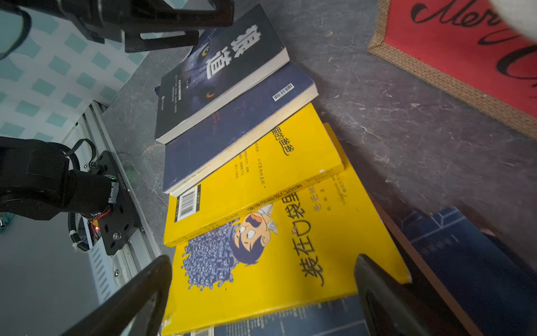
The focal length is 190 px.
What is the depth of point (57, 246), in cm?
37.4
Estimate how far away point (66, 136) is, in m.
0.507
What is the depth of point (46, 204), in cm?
25.7
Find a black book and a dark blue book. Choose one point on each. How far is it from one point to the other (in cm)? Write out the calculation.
Black book: pixel (245, 53), depth: about 25.6 cm
Dark blue book: pixel (198, 152), depth: about 23.5 cm
Difference in the image plane: about 13.8 cm
Depth difference = 25.6 - 23.5 = 2.1 cm
Distance = sqrt(difference in the image plane^2 + depth difference^2) = sqrt(13.8^2 + 2.1^2) = 14.0 cm
